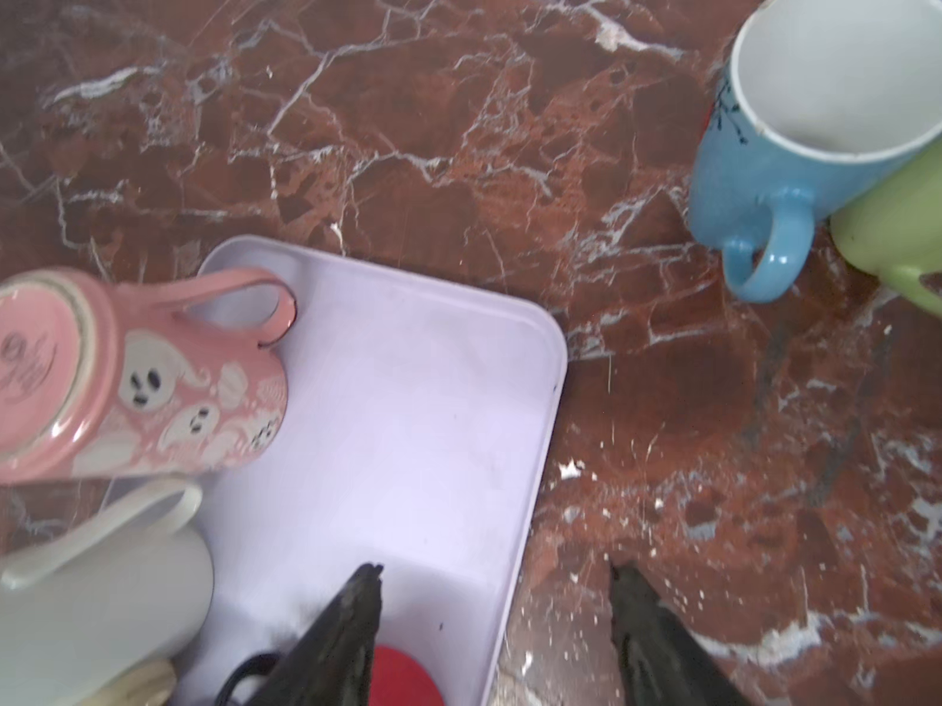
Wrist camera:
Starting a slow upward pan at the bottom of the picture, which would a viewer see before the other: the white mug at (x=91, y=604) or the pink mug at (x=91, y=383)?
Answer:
The white mug
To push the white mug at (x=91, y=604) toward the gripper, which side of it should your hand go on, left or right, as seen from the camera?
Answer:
Left
